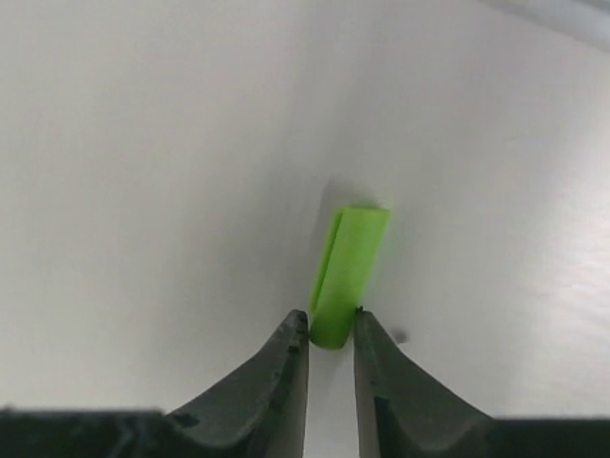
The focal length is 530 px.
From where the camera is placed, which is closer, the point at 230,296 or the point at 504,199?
the point at 504,199

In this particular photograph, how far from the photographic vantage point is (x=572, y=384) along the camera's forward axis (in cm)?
13.8

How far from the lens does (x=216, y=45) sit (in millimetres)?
141

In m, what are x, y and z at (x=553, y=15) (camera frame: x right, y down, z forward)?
(0.058, -0.050, 0.122)

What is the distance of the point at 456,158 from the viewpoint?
13.3 centimetres

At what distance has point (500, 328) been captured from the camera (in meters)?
0.140

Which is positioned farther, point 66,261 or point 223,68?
point 66,261

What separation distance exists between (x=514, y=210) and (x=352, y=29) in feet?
0.200

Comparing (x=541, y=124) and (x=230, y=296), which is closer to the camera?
(x=541, y=124)

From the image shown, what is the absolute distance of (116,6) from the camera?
14.5 cm

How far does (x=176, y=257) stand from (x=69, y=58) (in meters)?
0.062

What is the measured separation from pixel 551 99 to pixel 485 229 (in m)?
0.035

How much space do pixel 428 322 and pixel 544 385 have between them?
0.037 m

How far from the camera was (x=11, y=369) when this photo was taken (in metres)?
0.181

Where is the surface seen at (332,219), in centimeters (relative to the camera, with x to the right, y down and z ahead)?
(0.8, -0.2, 14.3)

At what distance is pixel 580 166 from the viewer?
126mm

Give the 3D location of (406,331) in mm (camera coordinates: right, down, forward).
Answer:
(29, 29, 146)

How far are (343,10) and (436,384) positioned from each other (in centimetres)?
9.2

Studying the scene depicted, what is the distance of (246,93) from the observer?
0.465 feet

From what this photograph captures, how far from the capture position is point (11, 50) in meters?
0.155

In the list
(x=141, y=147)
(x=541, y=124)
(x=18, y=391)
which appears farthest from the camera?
(x=18, y=391)

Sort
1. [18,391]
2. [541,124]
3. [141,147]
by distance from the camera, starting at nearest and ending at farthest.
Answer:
[541,124]
[141,147]
[18,391]

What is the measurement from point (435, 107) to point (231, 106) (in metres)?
0.054
